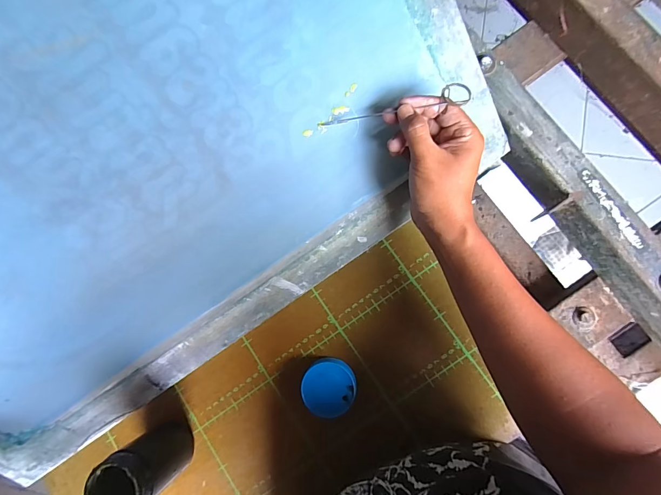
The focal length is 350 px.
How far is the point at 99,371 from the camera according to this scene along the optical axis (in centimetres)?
38.1

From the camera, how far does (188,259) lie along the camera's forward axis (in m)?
0.352

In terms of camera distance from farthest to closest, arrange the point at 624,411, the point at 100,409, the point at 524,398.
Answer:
1. the point at 100,409
2. the point at 524,398
3. the point at 624,411

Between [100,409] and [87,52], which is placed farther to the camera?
[100,409]

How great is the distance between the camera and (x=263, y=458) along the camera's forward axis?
408 mm

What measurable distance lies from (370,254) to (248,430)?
0.819 feet

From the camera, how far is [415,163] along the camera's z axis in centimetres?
30.7

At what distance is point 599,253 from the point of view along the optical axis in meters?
0.375

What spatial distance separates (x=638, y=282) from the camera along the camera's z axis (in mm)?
350

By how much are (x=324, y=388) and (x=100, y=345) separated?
240 millimetres

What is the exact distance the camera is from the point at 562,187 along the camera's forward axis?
0.362 meters

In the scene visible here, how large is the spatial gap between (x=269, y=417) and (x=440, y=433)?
0.636ft

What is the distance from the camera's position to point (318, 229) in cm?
37.5

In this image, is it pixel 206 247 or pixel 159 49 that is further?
pixel 206 247

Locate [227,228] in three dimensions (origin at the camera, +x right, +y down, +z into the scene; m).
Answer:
(-0.102, -0.019, 0.350)

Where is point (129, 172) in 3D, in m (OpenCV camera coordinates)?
(-0.178, -0.066, 0.314)

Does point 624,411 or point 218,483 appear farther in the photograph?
point 218,483

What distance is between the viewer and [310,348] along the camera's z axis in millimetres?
415

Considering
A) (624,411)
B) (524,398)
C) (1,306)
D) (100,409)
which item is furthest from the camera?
(100,409)

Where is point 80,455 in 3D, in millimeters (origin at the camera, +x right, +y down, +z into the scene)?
(-310, 259, 440)

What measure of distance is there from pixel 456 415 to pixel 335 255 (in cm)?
22.1

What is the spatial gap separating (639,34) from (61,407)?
2.398 feet

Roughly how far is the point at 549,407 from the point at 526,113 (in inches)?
11.19
